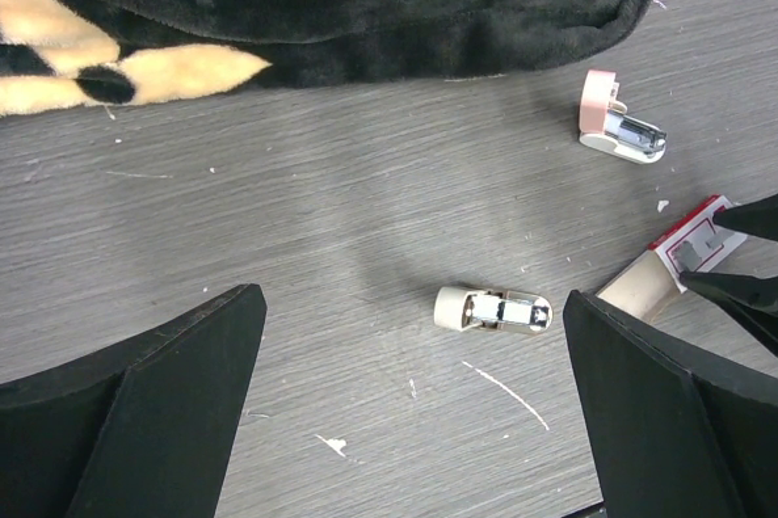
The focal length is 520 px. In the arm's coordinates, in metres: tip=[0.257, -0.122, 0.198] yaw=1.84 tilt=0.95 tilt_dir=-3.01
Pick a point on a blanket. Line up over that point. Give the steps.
Blanket: pixel (123, 12)
Where the gripper would land: (361, 278)
Error right in the picture ≈ -0.114 m
Error up in the picture ≈ 0.120 m
Picture right, in the arm's axes = (cos(yaw), sin(yaw)) = (cos(1.84), sin(1.84)) = (-0.266, 0.964)
Picture up, in the arm's axes = (-sin(yaw), cos(yaw)) = (-0.964, -0.266)
Move = error right × picture right + error up × picture up = -0.114 × (-0.266, 0.964) + 0.120 × (-0.964, -0.266) = (-0.085, -0.142) m
Target = tip + move = (0.257, -0.122) + (-0.085, -0.142) = (0.172, -0.264) m
Distance to move = √((-0.085)² + (-0.142)²) = 0.165 m
Lined up before the move (within 0.02 m)? 0.165 ≥ 0.02, so no
